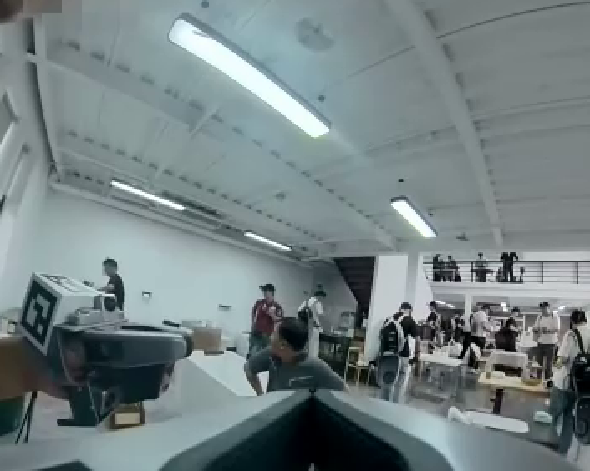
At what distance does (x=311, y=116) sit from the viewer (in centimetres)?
166.1

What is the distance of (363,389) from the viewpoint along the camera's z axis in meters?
3.714

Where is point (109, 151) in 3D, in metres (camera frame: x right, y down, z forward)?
(-2.522, -1.205, 3.078)

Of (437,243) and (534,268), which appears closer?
(437,243)

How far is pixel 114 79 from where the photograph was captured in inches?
69.70

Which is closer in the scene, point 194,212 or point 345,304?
point 194,212

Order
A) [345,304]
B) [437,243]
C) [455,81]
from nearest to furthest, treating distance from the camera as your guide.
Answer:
[455,81], [437,243], [345,304]

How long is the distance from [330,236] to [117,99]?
13.050 feet

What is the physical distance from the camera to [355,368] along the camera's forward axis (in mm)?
4239

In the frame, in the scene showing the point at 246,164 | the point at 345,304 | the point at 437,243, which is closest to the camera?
the point at 246,164

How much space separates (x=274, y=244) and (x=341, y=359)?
2660 millimetres

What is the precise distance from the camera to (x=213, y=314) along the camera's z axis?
5149 mm

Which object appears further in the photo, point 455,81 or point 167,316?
point 167,316

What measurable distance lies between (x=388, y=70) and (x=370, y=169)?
127.0 cm

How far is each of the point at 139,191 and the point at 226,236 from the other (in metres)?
1.932

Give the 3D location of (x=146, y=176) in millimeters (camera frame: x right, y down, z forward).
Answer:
(-2135, -890, 3441)

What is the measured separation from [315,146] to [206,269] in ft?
12.136

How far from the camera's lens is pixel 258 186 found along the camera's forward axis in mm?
3590

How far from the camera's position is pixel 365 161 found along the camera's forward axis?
254.3cm

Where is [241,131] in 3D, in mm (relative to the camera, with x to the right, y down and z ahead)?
(-526, -1024, 2438)

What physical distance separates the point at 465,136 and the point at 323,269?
15.051 ft

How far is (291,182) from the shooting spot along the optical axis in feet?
10.146

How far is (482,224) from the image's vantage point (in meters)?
3.251
